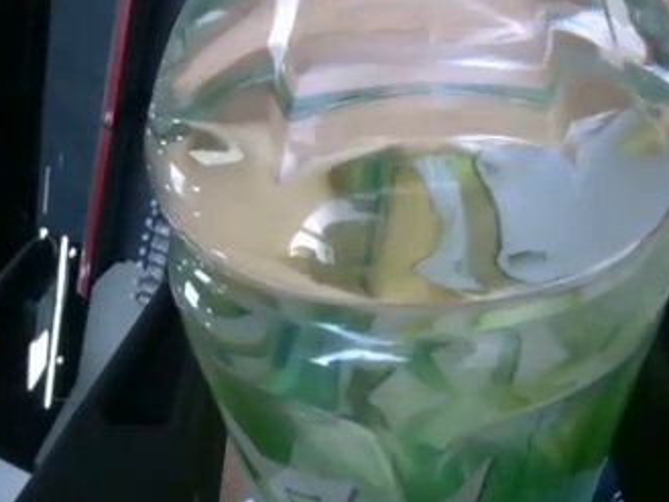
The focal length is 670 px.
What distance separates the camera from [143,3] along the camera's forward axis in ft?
5.99

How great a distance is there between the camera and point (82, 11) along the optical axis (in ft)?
6.30

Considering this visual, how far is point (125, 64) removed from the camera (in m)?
1.89

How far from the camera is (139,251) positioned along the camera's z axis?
2266 millimetres

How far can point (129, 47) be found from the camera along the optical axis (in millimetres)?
1867

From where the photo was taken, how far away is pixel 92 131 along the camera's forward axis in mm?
2139
